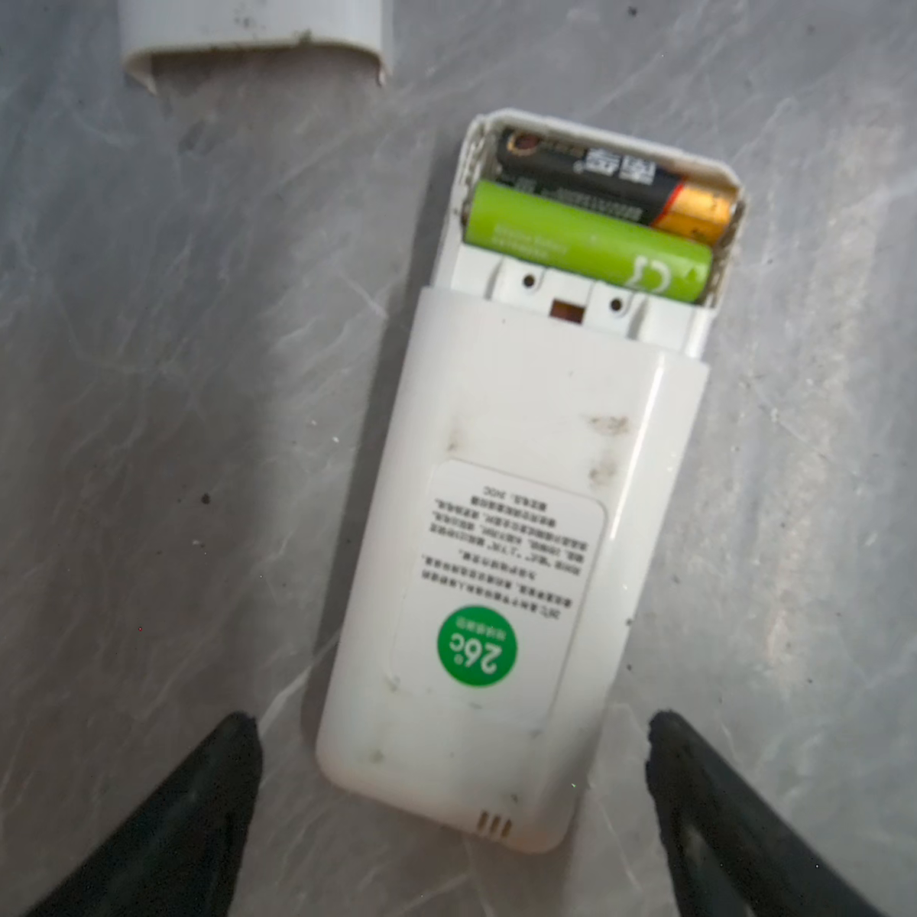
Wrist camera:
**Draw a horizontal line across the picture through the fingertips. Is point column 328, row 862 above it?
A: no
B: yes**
A: no

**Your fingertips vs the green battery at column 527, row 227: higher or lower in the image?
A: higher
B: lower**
B: lower

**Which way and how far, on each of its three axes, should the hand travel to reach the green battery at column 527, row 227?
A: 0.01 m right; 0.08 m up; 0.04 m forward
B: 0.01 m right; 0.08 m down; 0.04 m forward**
A: 0.01 m right; 0.08 m up; 0.04 m forward

